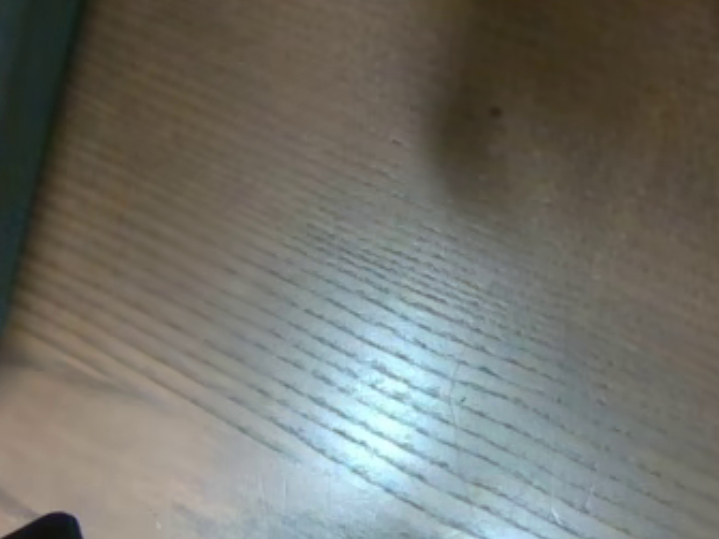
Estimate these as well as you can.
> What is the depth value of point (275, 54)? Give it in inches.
About 8.2 in.
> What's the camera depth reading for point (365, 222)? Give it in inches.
About 8.3 in.
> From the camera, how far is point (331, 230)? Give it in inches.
About 8.4 in.
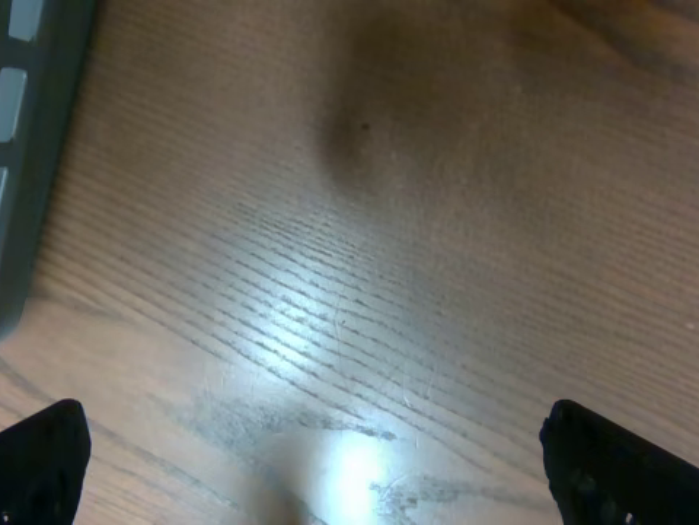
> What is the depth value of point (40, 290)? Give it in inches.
About 9.0 in.
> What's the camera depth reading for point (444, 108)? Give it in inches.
About 7.6 in.
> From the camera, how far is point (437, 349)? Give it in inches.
About 8.5 in.
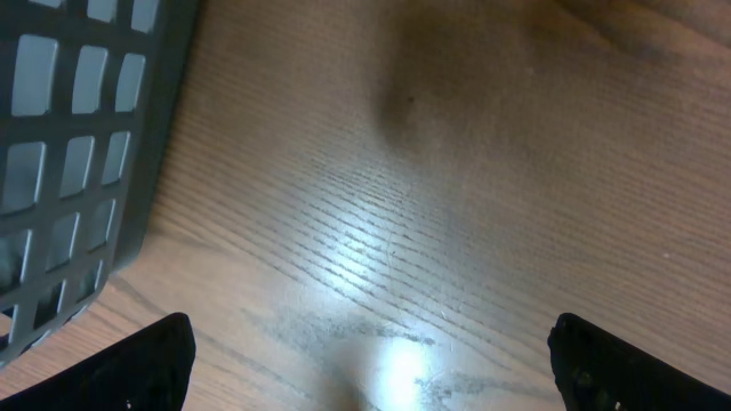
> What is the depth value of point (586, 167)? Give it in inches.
About 7.4 in.
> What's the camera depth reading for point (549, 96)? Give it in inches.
About 7.2 in.
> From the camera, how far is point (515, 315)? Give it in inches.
About 8.4 in.
